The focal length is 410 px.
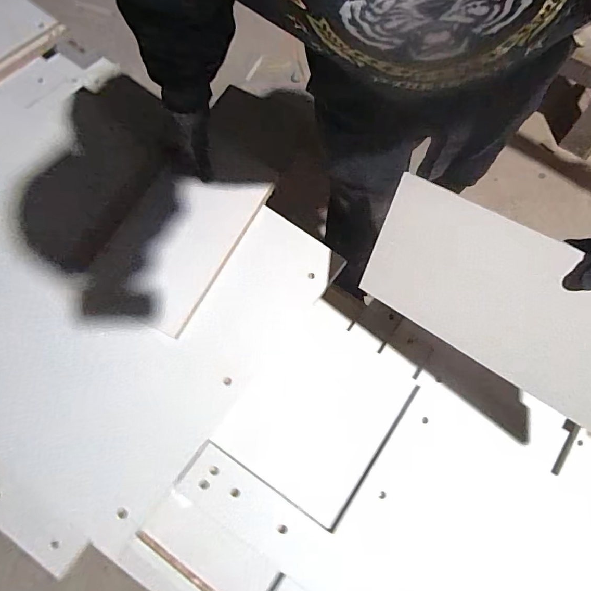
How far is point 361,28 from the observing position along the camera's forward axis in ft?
0.857

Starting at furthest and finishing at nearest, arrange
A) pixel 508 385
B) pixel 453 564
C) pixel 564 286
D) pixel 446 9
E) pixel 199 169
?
1. pixel 199 169
2. pixel 508 385
3. pixel 453 564
4. pixel 564 286
5. pixel 446 9

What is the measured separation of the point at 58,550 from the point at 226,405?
1.214ft

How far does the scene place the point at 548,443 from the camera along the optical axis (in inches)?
24.65

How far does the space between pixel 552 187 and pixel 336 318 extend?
1112 mm

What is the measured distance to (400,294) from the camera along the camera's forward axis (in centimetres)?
52.4

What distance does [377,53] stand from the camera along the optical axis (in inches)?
11.56

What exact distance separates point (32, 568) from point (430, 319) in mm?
1122

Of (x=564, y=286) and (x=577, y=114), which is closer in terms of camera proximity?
(x=564, y=286)

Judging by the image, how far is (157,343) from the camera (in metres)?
0.701

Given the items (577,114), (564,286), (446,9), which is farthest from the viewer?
(577,114)

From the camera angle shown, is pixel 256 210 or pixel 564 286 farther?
pixel 256 210

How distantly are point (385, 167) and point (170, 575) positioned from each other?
2.271 feet

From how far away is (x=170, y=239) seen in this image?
75.0cm

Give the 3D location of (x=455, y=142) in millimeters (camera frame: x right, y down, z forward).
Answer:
(244, -230, 565)

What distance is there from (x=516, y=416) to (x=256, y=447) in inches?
17.18

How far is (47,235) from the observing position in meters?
0.767

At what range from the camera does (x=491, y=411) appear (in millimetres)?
658

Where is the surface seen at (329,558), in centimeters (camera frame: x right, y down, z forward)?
(5.8, 38.3, 60.4)

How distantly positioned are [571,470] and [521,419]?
0.348 feet

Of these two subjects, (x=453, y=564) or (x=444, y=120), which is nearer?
(x=444, y=120)

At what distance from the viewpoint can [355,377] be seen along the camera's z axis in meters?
0.701

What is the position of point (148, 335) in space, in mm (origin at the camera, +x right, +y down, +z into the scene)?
(-224, 62, 707)
